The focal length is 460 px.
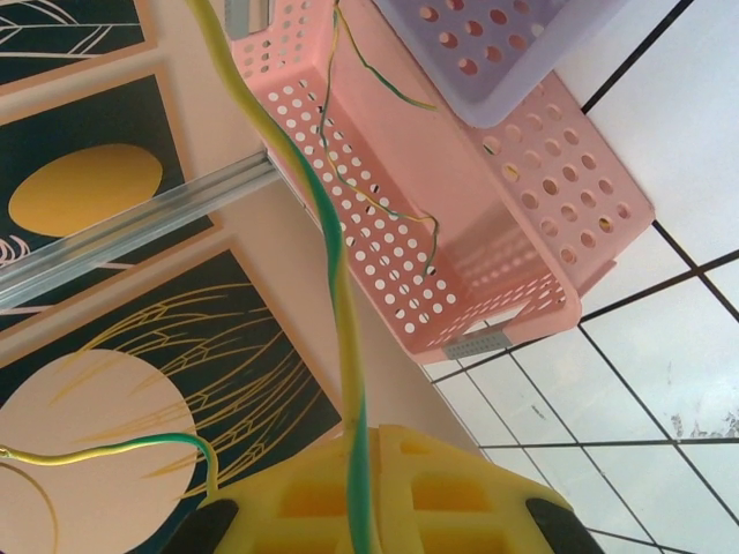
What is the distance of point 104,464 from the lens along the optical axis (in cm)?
56.7

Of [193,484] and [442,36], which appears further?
[193,484]

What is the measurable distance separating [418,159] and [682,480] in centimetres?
30.3

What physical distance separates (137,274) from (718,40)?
0.672 metres

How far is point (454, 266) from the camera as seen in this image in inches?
15.78

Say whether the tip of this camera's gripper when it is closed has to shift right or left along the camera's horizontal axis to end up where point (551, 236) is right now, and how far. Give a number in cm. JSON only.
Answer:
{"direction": "right", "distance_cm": 7.9}

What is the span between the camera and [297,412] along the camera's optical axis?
635mm

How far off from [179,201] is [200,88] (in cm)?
19.8

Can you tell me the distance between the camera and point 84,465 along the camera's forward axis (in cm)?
56.2

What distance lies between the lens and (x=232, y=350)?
646mm

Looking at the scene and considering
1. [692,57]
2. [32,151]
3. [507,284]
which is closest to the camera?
[692,57]

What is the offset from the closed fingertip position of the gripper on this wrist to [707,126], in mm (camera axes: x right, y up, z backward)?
(143, 101, -101)

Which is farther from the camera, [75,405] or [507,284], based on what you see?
[75,405]

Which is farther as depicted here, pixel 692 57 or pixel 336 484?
pixel 692 57

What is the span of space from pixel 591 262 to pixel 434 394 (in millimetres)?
433

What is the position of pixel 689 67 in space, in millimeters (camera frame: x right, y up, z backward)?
(134, 89, -188)

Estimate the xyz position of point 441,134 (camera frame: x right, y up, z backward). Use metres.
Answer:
(0.053, 0.107, -0.331)

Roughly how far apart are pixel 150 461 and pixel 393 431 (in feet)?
1.981

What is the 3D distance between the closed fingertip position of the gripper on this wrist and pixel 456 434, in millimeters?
561

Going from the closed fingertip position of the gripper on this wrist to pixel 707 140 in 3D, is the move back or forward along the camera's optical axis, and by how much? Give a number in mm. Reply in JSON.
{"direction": "forward", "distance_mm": 104}

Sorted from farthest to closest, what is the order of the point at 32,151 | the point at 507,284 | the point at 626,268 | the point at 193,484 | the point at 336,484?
1. the point at 193,484
2. the point at 32,151
3. the point at 507,284
4. the point at 626,268
5. the point at 336,484

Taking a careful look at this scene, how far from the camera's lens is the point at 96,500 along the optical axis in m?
0.552

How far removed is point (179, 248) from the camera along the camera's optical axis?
677 mm

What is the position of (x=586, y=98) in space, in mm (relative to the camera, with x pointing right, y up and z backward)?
(111, 94, -231)

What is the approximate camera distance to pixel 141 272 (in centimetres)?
65.3

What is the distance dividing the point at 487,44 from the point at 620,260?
14.7 centimetres

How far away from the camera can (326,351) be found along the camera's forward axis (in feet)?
2.191
